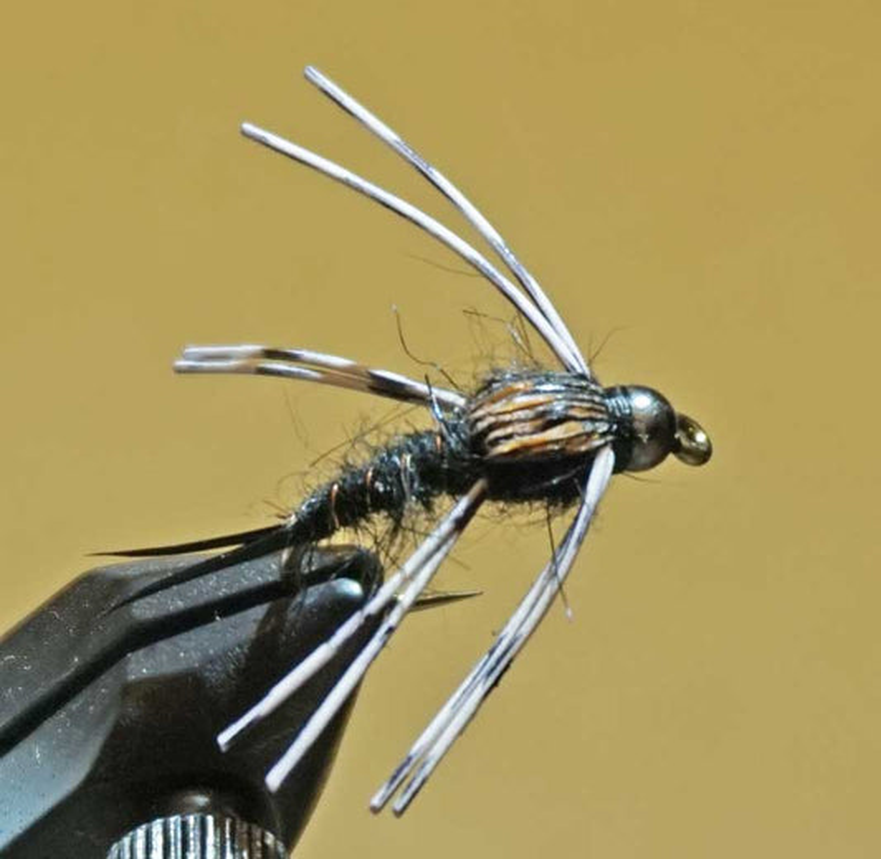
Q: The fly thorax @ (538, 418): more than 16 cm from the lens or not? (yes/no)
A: No.
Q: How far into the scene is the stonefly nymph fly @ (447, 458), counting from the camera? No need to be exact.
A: 9 cm.
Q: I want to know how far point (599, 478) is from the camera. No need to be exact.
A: 9 cm.
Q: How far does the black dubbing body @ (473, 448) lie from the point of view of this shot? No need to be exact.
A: 9 cm.
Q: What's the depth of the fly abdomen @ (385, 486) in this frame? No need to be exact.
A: 9 cm.
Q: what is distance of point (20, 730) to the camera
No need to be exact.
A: 9 cm.
